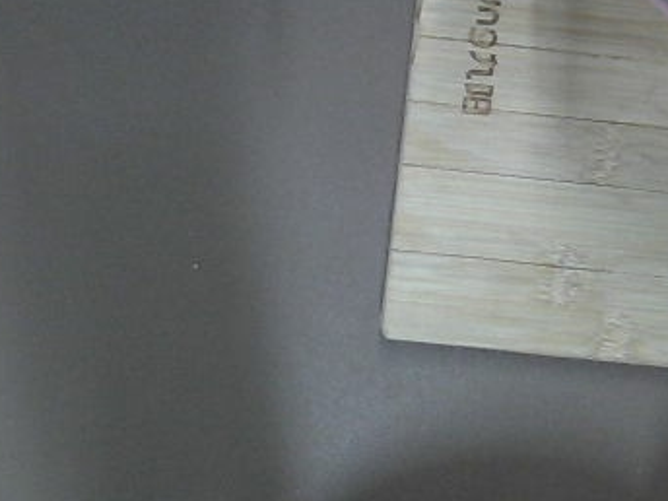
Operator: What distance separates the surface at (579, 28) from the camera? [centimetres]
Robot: 29.8
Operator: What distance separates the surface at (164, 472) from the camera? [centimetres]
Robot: 35.6
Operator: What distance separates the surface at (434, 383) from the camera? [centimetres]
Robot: 34.4
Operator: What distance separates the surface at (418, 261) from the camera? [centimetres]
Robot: 32.0
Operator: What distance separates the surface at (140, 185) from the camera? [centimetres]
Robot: 32.9
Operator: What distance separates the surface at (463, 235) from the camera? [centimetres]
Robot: 31.7
